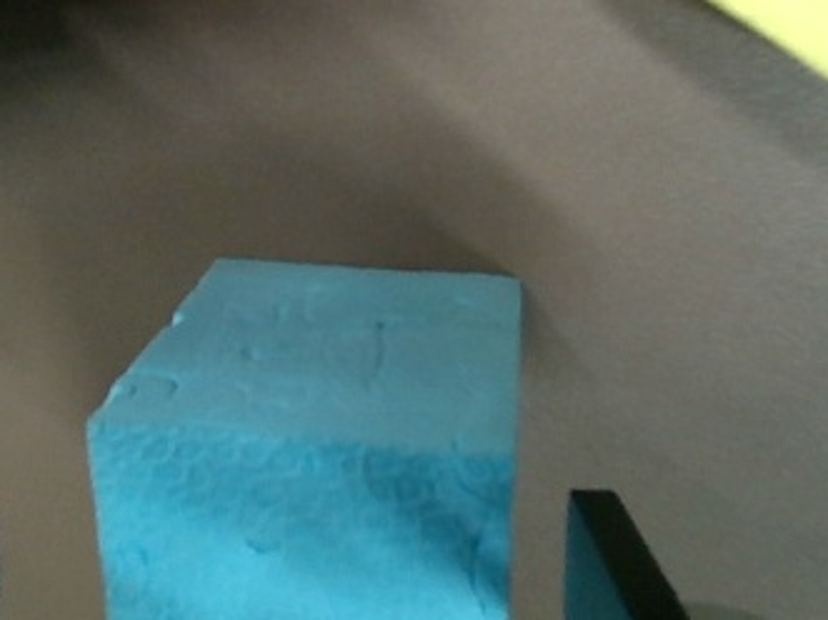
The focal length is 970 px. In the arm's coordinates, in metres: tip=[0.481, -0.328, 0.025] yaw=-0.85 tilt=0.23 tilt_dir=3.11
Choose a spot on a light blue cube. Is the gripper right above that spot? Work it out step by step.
Light blue cube: pixel (311, 536)
Going straight down, the gripper lands at: (282, 537)
Gap right in the picture ≈ 0.011 m
Gap up in the picture ≈ 0.023 m
Picture right, in the arm's axes = (cos(yaw), sin(yaw)) = (cos(-0.85), sin(-0.85)) = (0.660, -0.751)
Picture up, in the arm's axes = (-sin(yaw), cos(yaw)) = (0.751, 0.660)
Move = gap right × picture right + gap up × picture up = 0.011 × (0.660, -0.751) + 0.023 × (0.751, 0.660) = (0.025, 0.007) m
New position = tip + move = (0.481, -0.328) + (0.025, 0.007) = (0.506, -0.321) m
Distance to move = √(0.025² + 0.007²) = 0.026 m
Lined up (within 0.02 m)? 0.026 ≥ 0.02, so no
